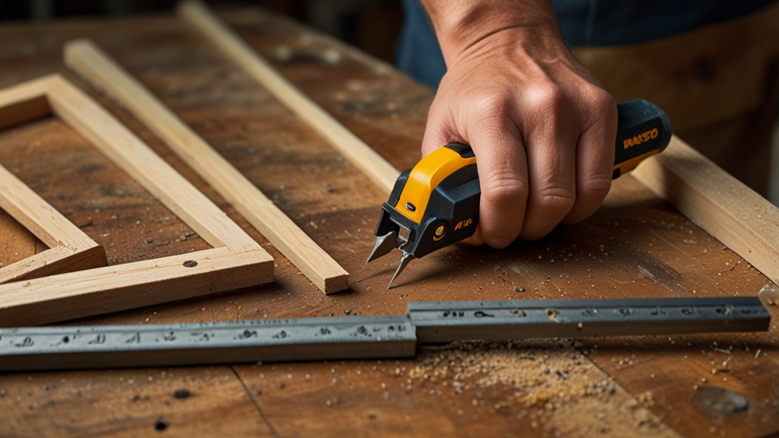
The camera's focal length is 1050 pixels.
<question>Measure the straight-line distance from the yellow and black power tool at 456,188 to the long wooden plank at 206,163.
(a) 8.6 centimeters (b) 16.4 centimeters</question>
<answer>(b) 16.4 centimeters</answer>
<question>Measured from the camera, is the yellow and black power tool farther than the spot at 338,62?
(a) No (b) Yes</question>
<answer>(a) No</answer>
<question>How far does the long wooden plank at 206,163 lie from the point of view of this shot?
(a) 31.1 centimeters (b) 58.9 centimeters</question>
<answer>(b) 58.9 centimeters</answer>
<question>Could you tell me how far apart the spot at 672,23 and the spot at 295,114 really are?
(a) 12.5 centimeters (b) 26.2 centimeters</question>
<answer>(b) 26.2 centimeters</answer>
